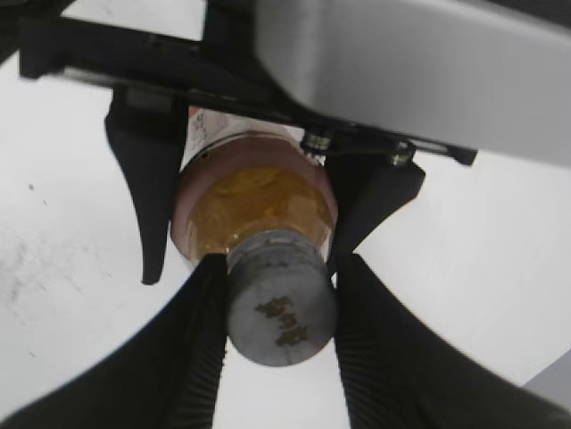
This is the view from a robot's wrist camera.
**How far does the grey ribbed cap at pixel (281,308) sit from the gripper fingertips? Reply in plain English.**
About 0.023 meters straight-line.

